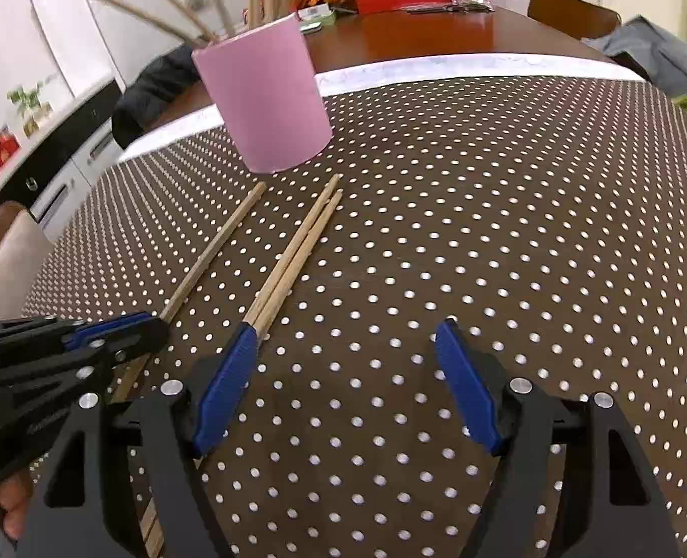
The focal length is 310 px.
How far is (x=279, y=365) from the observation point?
0.435 ft

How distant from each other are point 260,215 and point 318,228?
4.9 centimetres

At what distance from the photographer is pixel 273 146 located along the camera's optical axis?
0.668ft

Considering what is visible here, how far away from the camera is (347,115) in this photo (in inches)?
9.82

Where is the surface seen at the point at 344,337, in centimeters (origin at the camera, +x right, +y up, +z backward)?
(0.0, -2.6, -13.3)

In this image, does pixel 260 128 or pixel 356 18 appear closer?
pixel 260 128

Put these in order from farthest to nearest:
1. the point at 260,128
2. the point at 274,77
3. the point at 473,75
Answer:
the point at 473,75
the point at 260,128
the point at 274,77

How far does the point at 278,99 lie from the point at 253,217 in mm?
82

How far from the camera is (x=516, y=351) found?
0.11 meters

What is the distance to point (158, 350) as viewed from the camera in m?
0.15

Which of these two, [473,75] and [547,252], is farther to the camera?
[473,75]

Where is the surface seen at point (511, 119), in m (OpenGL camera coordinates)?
(0.133, 0.122, -0.195)

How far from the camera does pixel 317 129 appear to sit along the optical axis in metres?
0.21

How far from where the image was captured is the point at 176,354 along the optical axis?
14.7cm

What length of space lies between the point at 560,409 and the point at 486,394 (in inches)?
0.97

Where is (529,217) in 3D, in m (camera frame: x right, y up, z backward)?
(0.100, 0.030, -0.143)

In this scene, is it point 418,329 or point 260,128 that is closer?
point 418,329

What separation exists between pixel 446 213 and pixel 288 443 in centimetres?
13.6

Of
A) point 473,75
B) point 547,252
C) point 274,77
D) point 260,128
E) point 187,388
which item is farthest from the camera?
point 473,75

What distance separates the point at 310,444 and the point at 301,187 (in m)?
0.16

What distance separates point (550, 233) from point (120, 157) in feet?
1.78

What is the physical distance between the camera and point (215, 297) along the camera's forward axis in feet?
0.54

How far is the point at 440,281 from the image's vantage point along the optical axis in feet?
0.45
